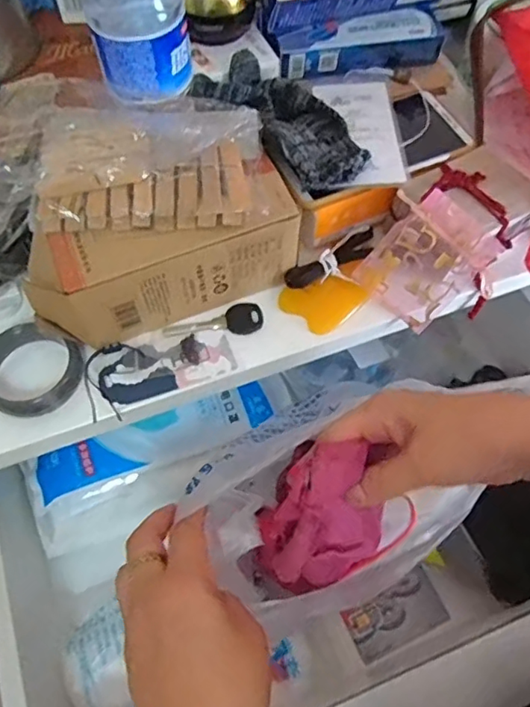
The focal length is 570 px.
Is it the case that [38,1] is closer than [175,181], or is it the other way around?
[175,181]

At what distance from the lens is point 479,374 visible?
0.581 metres

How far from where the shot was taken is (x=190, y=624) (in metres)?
0.271

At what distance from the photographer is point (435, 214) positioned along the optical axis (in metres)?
0.405

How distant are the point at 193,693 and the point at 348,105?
0.412 m

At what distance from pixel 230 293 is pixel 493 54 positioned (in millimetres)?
344

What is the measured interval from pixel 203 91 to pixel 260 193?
4.18 inches

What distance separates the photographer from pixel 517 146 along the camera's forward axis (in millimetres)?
510

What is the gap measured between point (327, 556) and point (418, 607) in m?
0.194

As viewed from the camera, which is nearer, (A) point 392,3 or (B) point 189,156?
(B) point 189,156

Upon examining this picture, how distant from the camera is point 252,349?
0.425 meters

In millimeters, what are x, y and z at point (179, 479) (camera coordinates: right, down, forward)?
(-73, 108, 484)

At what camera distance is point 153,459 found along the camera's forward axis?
47.9 cm

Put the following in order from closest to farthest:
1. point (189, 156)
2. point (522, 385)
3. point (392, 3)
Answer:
point (522, 385) → point (189, 156) → point (392, 3)

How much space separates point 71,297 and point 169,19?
0.184m

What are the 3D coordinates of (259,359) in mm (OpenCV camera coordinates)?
(-4, 5, 423)

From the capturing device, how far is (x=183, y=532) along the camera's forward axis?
0.327 meters

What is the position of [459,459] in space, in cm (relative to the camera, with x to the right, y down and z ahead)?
(10.8, 5.9, 31.3)

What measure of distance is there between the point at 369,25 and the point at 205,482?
0.385 metres

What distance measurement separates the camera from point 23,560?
486 mm

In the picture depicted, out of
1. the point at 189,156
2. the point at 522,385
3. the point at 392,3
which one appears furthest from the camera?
the point at 392,3

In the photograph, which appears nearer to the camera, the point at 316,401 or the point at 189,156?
the point at 189,156

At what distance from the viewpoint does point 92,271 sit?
0.362m
